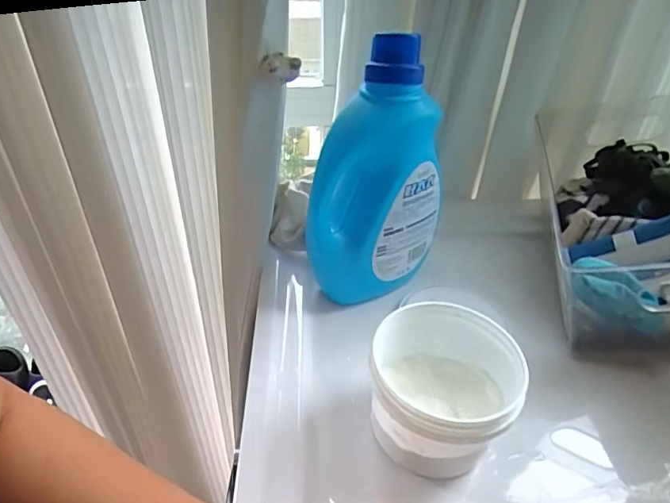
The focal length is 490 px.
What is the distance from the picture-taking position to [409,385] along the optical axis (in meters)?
0.474

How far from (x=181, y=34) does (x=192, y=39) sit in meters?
0.018

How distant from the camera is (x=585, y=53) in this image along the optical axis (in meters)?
0.634

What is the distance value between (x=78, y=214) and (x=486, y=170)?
0.586 meters

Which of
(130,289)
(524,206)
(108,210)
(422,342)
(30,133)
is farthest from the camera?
(524,206)

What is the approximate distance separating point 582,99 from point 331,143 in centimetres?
41.1

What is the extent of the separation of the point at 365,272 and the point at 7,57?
44.7 centimetres

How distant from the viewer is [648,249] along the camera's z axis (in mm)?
531

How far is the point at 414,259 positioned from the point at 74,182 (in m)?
0.424

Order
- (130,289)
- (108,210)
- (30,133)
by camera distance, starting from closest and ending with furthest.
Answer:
(30,133), (108,210), (130,289)

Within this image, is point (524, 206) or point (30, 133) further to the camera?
point (524, 206)

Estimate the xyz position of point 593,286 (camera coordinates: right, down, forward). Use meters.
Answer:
(0.242, 0.033, 0.465)

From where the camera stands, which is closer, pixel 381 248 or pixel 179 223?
pixel 381 248

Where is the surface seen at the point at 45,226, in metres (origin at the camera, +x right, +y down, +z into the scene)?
(-0.371, -0.032, 0.616)

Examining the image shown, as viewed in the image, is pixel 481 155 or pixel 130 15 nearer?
pixel 130 15

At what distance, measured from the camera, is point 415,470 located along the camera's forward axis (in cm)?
43.6

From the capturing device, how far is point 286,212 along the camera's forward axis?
0.679 metres

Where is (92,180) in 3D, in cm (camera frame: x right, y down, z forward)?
(-29.7, -8.7, 58.9)

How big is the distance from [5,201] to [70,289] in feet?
0.478

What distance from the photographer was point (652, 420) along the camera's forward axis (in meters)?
0.579

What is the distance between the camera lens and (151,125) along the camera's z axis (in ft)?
1.855

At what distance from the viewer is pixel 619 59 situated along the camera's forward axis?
2.120 feet

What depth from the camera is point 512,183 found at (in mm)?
782
